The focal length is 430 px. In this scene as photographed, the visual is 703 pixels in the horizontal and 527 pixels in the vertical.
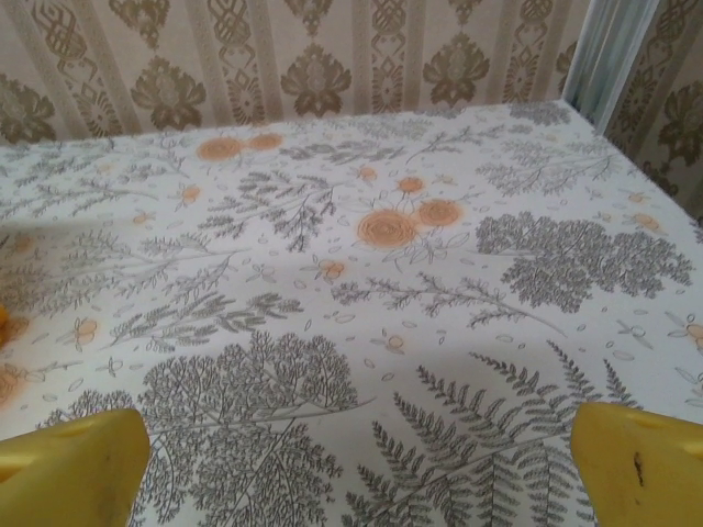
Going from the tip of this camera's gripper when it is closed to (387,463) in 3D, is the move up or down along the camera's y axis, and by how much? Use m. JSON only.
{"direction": "down", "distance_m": 0.052}

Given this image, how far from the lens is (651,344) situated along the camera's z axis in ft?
0.743

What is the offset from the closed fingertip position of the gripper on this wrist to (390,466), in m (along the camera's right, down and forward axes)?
(0.014, 0.053, 0.093)

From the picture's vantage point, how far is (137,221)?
31.0 cm

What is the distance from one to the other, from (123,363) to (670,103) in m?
0.468

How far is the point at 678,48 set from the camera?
357 mm

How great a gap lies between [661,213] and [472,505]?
0.252 meters

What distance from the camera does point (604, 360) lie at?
22.0 centimetres

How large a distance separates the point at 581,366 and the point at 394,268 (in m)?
0.116

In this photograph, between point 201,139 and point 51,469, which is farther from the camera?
point 201,139

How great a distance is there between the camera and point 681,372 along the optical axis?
0.214 meters

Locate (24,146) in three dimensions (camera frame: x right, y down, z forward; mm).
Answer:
(-306, -108, 393)

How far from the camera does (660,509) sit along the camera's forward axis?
0.226 ft

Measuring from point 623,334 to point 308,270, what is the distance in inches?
7.21

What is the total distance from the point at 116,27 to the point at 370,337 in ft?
1.140

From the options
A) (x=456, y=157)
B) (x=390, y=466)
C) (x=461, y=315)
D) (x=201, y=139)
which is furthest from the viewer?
(x=201, y=139)

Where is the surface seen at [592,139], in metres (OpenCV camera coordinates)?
(0.211, -0.109, 0.376)

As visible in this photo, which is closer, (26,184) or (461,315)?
(461,315)

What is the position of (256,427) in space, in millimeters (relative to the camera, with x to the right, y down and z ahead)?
(-46, 77, 200)

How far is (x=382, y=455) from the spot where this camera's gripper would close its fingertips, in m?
0.109

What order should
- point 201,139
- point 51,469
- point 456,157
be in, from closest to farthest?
1. point 51,469
2. point 456,157
3. point 201,139

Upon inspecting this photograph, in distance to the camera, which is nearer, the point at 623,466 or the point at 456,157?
the point at 623,466

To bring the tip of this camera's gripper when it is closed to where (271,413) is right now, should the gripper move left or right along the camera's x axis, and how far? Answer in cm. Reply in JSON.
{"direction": "left", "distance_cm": 4.1}

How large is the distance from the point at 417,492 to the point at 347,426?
42mm

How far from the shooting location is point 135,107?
410mm

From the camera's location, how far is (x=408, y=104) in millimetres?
449

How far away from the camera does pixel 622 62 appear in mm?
411
